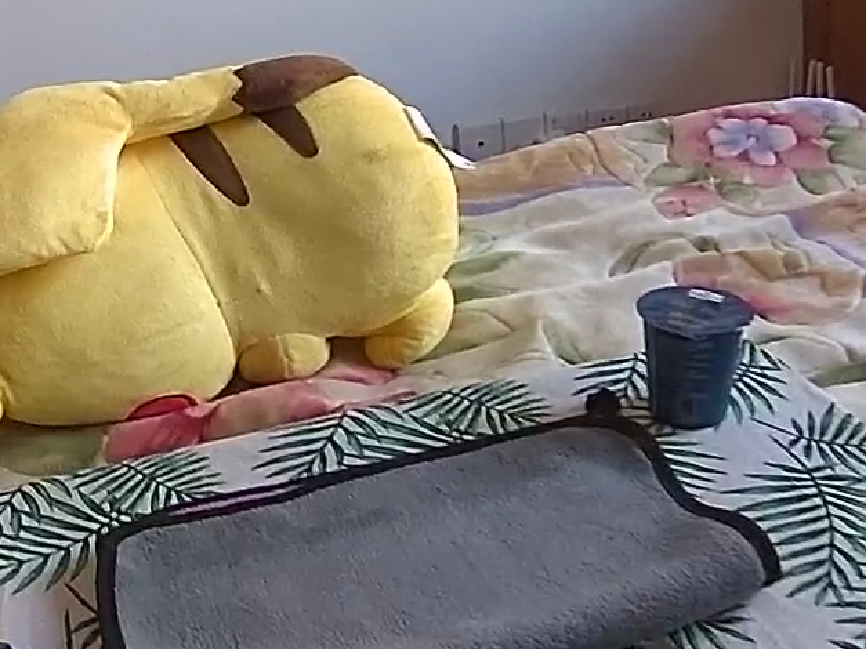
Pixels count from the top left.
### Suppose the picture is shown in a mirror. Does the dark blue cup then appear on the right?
No.

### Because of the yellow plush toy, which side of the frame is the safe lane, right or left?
Right.

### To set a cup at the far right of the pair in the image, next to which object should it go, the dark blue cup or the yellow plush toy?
The dark blue cup.

